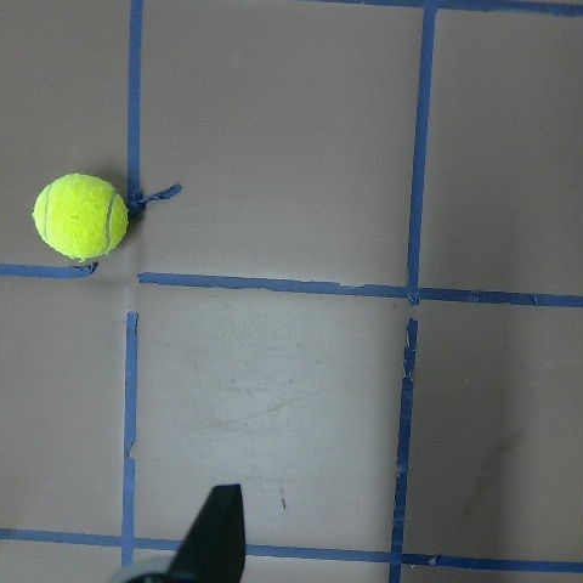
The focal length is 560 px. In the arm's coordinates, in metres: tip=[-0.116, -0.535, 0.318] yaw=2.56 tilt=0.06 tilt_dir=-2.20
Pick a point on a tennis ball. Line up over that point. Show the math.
Tennis ball: at (79, 213)
Where the gripper would land: (384, 342)
Error right in the picture ≈ -0.225 m
Error up in the picture ≈ 0.109 m
Picture right, in the arm's axes = (cos(yaw), sin(yaw)) = (cos(2.56), sin(2.56)) = (-0.836, 0.549)
Picture up, in the arm's axes = (-sin(yaw), cos(yaw)) = (-0.549, -0.836)
Move = error right × picture right + error up × picture up = -0.225 × (-0.836, 0.549) + 0.109 × (-0.549, -0.836) = (0.128, -0.215) m
Goal = tip + move = (-0.116, -0.535) + (0.128, -0.215) = (0.012, -0.750) m
Distance to move = √(0.128² + (-0.215)²) = 0.250 m
Already lined up (within 0.02 m)? 0.250 ≥ 0.02, so no
